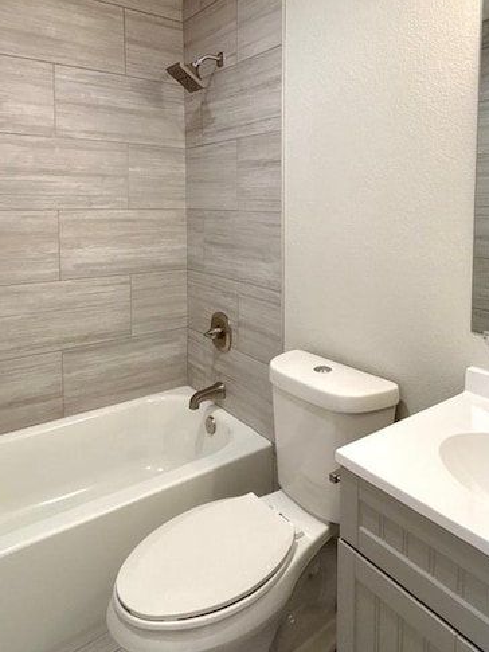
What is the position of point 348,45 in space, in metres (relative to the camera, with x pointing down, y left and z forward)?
(-0.90, -0.33, 1.29)

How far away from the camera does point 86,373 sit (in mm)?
2283

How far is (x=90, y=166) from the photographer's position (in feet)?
6.73

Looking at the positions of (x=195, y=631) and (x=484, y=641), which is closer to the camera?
(x=484, y=641)

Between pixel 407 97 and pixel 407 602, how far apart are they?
117 cm

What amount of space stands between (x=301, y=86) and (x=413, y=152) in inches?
22.0

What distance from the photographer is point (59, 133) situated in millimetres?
1945

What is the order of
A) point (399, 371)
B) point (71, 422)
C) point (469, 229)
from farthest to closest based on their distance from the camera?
point (71, 422) → point (399, 371) → point (469, 229)

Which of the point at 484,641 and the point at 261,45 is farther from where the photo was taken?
the point at 261,45

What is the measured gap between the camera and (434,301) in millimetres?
1236

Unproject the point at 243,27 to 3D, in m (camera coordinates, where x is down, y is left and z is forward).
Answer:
(-1.25, 0.01, 1.71)

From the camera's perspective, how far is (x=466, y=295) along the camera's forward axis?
1152 millimetres

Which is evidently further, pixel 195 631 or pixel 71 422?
pixel 71 422

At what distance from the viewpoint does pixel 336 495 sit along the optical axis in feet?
4.77

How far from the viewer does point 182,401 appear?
2472 mm

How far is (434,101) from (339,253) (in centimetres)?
57

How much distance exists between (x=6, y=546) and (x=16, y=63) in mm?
1739

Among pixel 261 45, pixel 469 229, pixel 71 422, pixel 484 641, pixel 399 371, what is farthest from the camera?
pixel 71 422

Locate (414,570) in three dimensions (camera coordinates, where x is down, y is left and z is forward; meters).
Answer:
(0.42, -0.31, 0.89)

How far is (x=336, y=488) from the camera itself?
1.44 meters

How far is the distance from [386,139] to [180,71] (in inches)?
44.5

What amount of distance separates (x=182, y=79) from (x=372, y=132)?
3.56 ft

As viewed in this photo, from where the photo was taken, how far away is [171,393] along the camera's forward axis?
8.25ft
